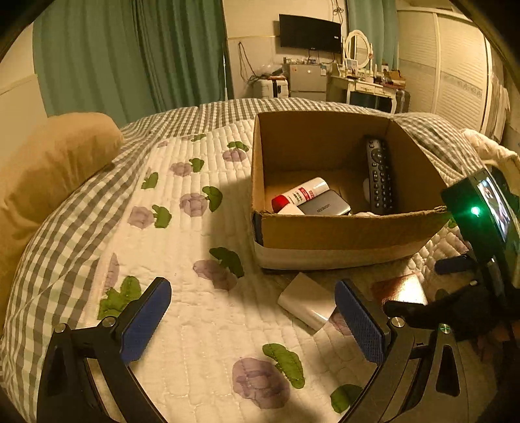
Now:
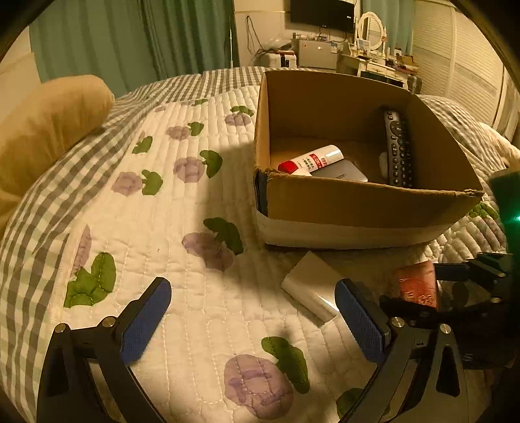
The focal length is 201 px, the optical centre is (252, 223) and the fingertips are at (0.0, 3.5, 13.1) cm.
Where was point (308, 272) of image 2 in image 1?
[300, 290]
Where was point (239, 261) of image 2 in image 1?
[241, 283]
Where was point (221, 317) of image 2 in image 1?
[228, 328]
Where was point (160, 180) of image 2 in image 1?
[169, 215]
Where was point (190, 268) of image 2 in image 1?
[202, 289]
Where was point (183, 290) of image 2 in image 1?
[197, 307]
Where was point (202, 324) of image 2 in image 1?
[213, 334]
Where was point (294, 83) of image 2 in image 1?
[285, 123]
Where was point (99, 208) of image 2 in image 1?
[121, 239]
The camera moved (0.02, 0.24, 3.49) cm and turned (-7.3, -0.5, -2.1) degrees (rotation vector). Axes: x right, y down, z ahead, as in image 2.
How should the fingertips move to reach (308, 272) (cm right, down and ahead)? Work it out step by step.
Match in image 1: (300, 290)
Lens distortion: small
Corrected for the turn = (300, 290) rotated by (7.3, 0.5, 2.1) degrees = (298, 264)
Parallax in x = 298 - 308 = -10 px
Pixels from centre = 298 - 252 = 46 px
Depth = (focal length * move right - pixels from centre * move ahead) / parallax = (201 * 0.02 - 46 * 3.49) / (-10) = (4.02 - 160.54) / (-10) = -156.52 / (-10) = 15.7 cm
Right of the camera ≈ 4.7 cm
Down from the camera ≈ 4.1 cm
From the fingertips = (right, down, depth) - fingertips = (4.7, 4.1, 15.7) - (0.0, 3.5, 13.1) = (4.7, 0.6, 2.6) cm
Between the fingers? no
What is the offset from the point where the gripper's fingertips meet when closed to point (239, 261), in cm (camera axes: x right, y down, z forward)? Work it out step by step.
Match in image 1: (241, 283)
Lens distortion: small
Corrected for the turn = (241, 283) rotated by (7.3, 0.5, 2.1) degrees = (241, 256)
Parallax in y = 256 - 261 = -5 px, too small to triangulate
Depth by eye ≈ 17.3 cm
Right of the camera = (x - centre x) * depth / focal length = (239 - 252) * 17.3 / 201 = -1.1 cm
Down from the camera = (y - centre y) * depth / focal length = (261 - 223) * 17.3 / 201 = 3.3 cm
From the fingertips = (right, down, depth) - fingertips = (-1.1, 3.3, 17.3) - (0.0, 3.5, 13.1) = (-1.1, -0.2, 4.2) cm
Between the fingers? no
